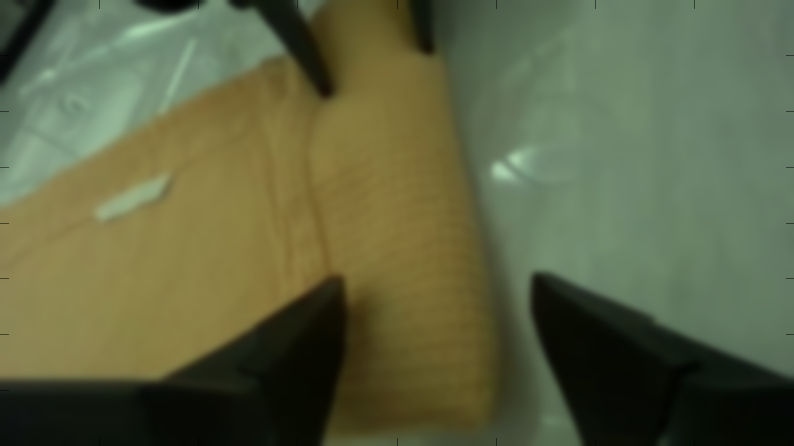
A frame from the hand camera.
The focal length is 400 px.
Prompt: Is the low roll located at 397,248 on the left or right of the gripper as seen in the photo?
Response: To grasp the low roll located at 397,248, the jaws have to slide left.

